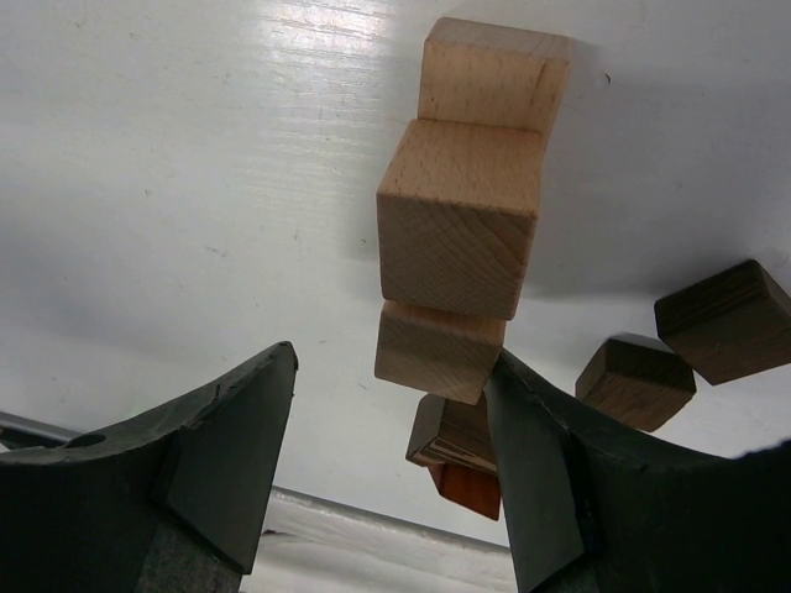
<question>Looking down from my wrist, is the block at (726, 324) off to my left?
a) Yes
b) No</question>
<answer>b</answer>
